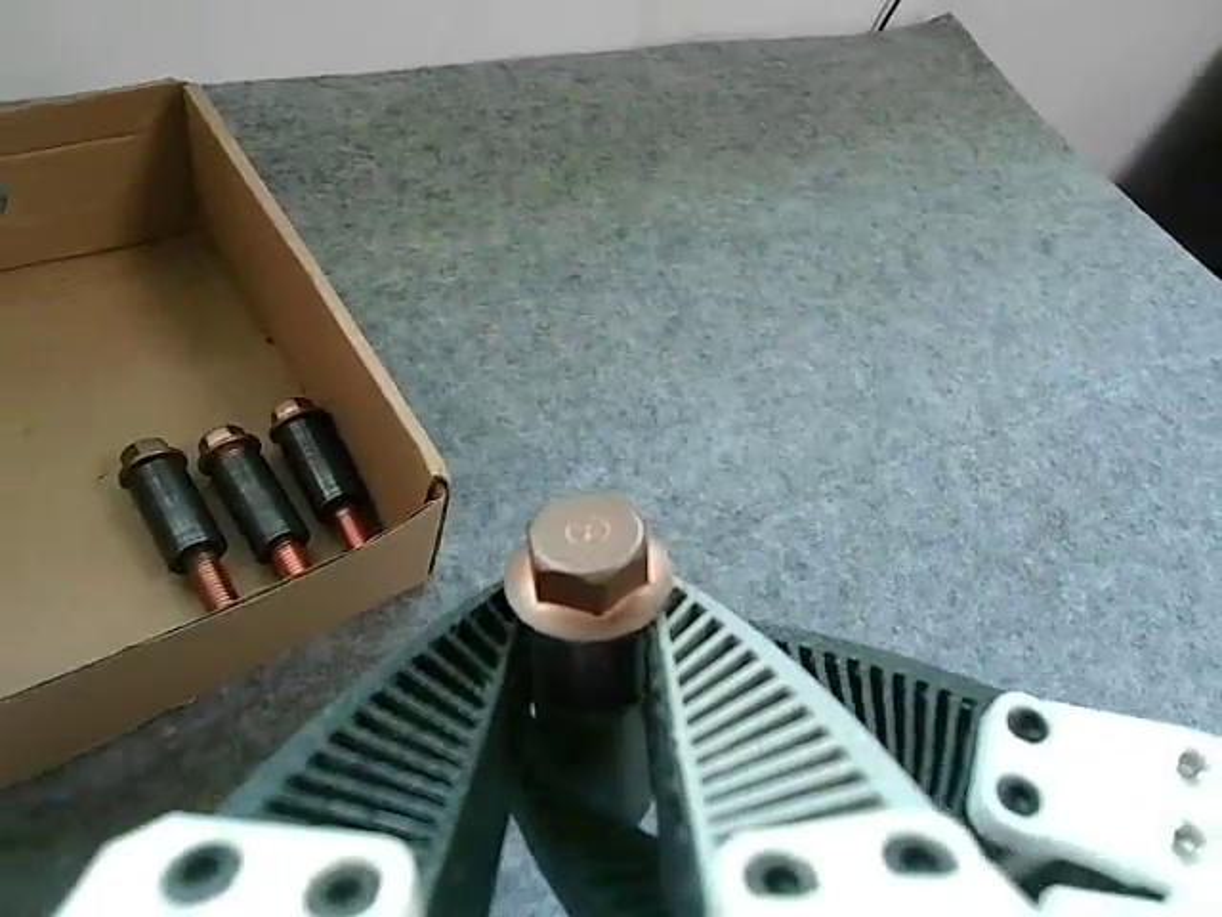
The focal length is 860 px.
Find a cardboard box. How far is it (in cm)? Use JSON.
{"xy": [167, 306], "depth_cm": 31.7}
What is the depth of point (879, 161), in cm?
49.8
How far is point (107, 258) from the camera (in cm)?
31.9
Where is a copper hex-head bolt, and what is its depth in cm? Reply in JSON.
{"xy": [587, 581], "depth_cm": 10.4}
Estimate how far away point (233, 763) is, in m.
0.246
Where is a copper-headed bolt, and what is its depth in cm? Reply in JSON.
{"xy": [155, 476], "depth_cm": 26.5}
